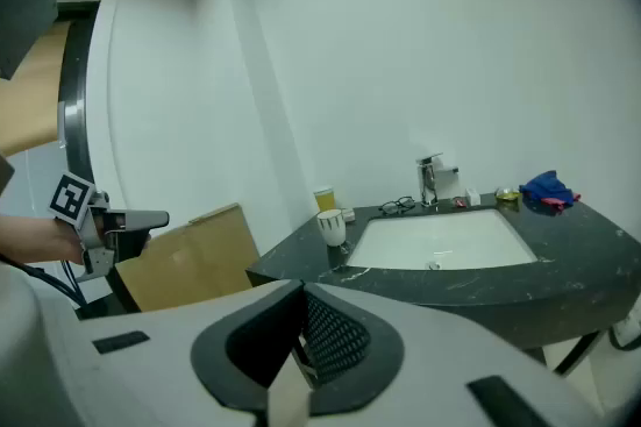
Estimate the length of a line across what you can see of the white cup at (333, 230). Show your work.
Actual size: about 10.4 cm
Edges: (327, 211), (338, 246)
Apparent size = sqrt((338 - 327)^2 + (246 - 211)^2) = 37 px
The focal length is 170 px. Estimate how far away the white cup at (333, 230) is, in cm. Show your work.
Distance = focal length * actual size / apparent size = 170 * 10.4 / 37 = 47.8 cm
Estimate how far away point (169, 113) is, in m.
0.66
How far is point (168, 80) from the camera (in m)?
0.64
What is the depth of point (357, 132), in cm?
68.0
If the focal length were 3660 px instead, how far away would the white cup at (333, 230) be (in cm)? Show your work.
Distance = focal length * actual size / apparent size = 3660 * 10.4 / 37 = 1028.8 cm
